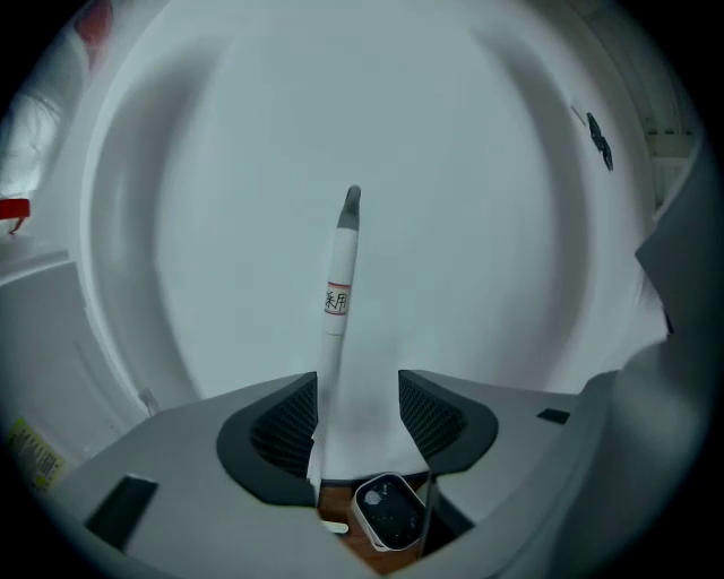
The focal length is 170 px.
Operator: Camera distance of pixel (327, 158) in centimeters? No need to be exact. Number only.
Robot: 15
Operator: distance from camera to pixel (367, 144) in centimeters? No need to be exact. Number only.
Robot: 15
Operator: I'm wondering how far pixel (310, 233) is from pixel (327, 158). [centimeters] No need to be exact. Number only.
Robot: 8
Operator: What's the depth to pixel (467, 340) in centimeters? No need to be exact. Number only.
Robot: 23
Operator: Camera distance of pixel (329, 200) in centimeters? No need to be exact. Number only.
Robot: 17
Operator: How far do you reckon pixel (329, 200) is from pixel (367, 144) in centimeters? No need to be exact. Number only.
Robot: 8
